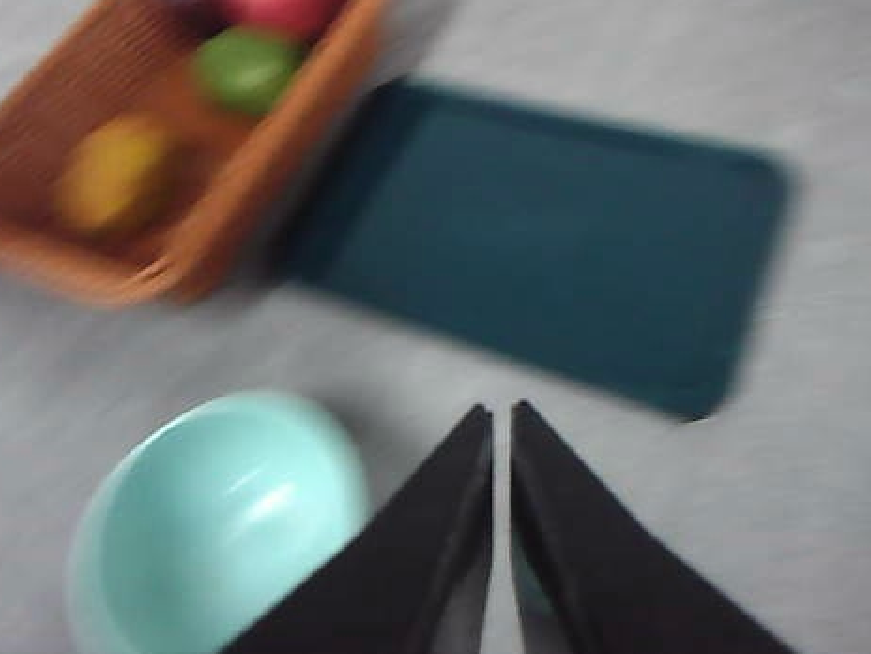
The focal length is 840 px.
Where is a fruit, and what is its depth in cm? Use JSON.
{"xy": [246, 66], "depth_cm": 50.4}
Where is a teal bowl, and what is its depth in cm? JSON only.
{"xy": [239, 495], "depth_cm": 40.4}
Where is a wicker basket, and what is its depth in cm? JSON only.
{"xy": [121, 61], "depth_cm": 57.0}
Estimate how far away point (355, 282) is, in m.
0.472
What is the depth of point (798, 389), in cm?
39.7
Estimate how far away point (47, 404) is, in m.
0.469
